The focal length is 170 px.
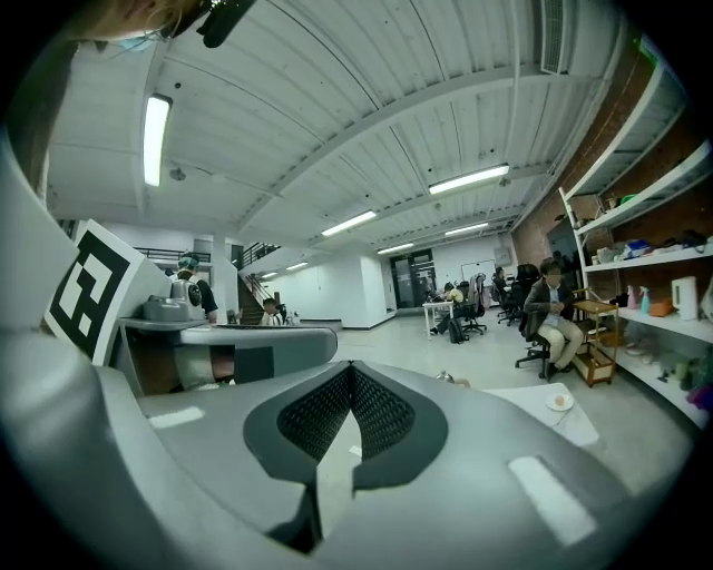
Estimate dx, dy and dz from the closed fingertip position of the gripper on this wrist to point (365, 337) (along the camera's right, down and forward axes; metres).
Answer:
(0.329, 1.387, 4.041)

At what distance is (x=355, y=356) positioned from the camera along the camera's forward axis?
2.896 meters

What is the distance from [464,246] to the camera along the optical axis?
4.998 m

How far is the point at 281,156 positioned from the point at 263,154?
0.720 ft

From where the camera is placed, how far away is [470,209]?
365.2 cm

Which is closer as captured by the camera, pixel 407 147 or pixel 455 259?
pixel 407 147

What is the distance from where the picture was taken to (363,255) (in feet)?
17.630

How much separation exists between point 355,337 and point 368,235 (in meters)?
2.979

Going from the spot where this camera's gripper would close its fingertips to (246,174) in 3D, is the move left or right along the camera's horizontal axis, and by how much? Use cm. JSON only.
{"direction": "left", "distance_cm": 143.9}

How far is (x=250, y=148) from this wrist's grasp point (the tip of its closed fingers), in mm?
2393

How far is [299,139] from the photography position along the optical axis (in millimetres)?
1517

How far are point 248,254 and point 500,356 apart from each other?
7.839m

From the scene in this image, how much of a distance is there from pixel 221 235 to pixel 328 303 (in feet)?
12.880

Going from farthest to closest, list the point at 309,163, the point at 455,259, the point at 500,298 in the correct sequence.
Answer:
1. the point at 455,259
2. the point at 500,298
3. the point at 309,163

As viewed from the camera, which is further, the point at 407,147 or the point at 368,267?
the point at 368,267

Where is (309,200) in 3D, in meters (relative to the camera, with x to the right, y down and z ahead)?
(-0.795, -1.451, 2.828)

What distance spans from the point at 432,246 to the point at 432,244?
0.091 metres

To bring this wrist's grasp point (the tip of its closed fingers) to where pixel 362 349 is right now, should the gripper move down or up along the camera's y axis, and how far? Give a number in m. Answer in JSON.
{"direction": "down", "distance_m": 1.330}

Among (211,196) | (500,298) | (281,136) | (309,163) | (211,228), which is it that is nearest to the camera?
(281,136)

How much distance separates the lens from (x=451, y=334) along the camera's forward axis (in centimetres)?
277.7

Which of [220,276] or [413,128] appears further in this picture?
[220,276]

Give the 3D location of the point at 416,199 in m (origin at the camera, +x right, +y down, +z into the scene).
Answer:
(1.235, -1.603, 3.019)

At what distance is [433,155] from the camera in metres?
1.909

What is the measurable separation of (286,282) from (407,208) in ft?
18.408

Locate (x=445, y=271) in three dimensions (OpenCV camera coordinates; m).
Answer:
(3.103, -0.344, 5.289)

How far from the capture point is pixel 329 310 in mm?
5846

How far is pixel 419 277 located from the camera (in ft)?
18.112
